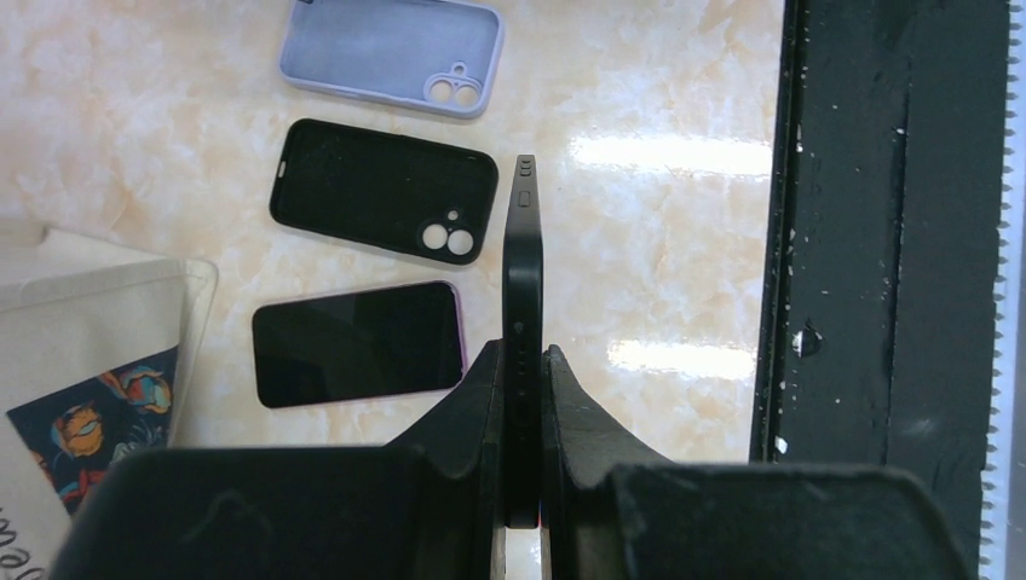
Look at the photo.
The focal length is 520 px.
breadth of the black phone @ (361, 344) = 0.069 m
range to the lavender case @ (404, 53) = 0.359 m
the black phone @ (361, 344) distance to camera = 0.346 m
